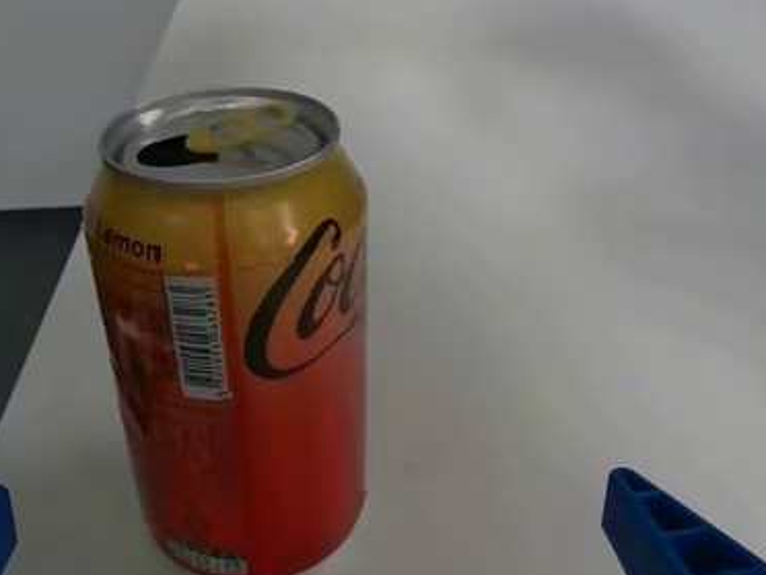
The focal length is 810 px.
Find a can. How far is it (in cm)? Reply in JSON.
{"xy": [241, 361], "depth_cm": 17.3}
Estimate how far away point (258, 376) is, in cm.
17.6
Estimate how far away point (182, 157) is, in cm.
17.7
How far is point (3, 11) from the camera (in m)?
1.662
